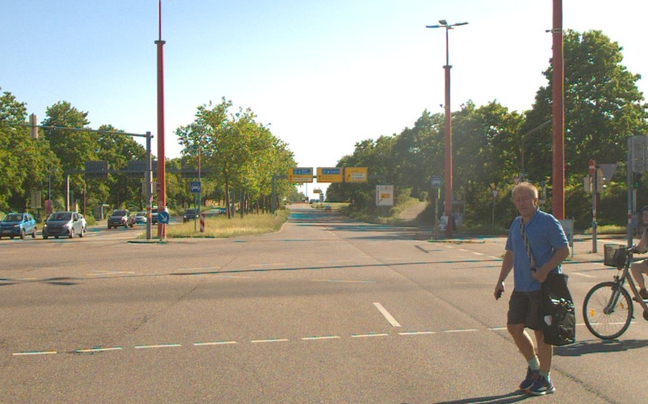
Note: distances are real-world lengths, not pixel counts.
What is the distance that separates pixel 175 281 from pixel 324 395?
1214cm

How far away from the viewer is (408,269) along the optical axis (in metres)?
23.6

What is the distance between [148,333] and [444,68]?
45.9 m

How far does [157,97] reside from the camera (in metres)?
47.7

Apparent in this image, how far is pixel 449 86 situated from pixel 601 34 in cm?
2017

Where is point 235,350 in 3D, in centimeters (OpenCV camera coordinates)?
(-101, 162, 1012)

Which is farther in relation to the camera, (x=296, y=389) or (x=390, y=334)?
(x=390, y=334)

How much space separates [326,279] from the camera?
2019 centimetres

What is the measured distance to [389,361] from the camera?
9.46 meters

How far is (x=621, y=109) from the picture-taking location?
64.4 meters

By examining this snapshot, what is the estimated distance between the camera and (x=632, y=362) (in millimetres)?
9597

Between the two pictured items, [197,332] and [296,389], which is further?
[197,332]

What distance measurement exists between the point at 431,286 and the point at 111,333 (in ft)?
28.6

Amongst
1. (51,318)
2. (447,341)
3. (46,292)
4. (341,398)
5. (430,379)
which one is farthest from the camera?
(46,292)

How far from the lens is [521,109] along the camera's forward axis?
75.0 m

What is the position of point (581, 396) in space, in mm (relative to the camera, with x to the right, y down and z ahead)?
(2219, 1601, 7756)

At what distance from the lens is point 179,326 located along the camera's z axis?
474 inches

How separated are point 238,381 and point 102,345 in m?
2.72

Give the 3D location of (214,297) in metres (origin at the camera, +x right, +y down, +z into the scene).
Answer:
(-1.96, 1.64, 15.91)

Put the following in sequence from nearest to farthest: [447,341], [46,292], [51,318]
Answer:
[447,341], [51,318], [46,292]

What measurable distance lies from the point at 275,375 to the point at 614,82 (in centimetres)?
5969

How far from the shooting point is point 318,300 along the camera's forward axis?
51.4 ft
